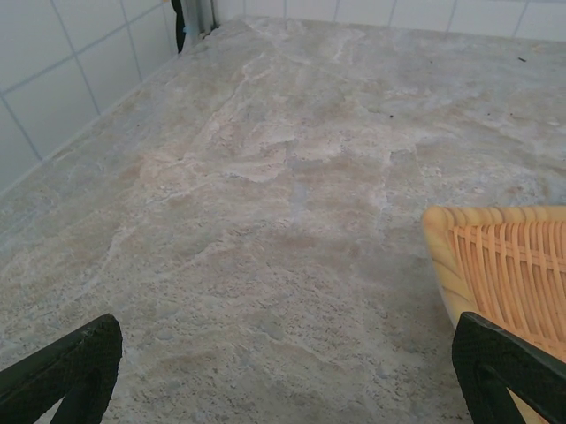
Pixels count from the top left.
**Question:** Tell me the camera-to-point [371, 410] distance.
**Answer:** 12.8 cm

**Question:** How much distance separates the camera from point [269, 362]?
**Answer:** 14.1 cm

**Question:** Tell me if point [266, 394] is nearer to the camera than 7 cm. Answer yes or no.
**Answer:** no

